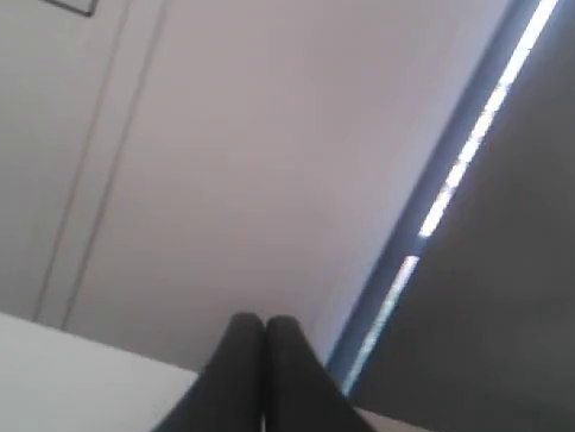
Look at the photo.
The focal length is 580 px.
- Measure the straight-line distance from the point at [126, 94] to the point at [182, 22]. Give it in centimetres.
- 15.9 cm.
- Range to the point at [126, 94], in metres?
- 1.001 m.
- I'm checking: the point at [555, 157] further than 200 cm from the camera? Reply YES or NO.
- NO.
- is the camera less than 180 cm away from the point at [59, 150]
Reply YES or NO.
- YES.
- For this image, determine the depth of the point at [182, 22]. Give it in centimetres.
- 95.5 cm.
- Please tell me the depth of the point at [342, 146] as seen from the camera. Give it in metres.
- 1.021 m.
